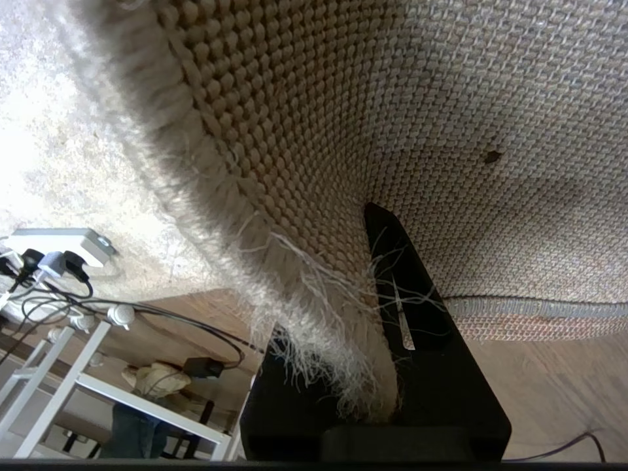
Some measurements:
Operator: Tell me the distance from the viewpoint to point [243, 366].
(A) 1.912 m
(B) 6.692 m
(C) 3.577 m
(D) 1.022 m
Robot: (D)
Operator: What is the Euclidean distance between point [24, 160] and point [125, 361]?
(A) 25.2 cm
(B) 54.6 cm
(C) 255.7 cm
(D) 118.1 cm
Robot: (D)
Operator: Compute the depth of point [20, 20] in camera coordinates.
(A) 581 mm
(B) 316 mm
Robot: (B)
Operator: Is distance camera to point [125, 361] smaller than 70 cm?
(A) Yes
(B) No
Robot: (B)
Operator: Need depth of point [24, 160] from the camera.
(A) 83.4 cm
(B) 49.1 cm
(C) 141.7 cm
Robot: (B)
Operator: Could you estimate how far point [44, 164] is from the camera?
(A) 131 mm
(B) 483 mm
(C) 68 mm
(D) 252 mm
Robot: (B)
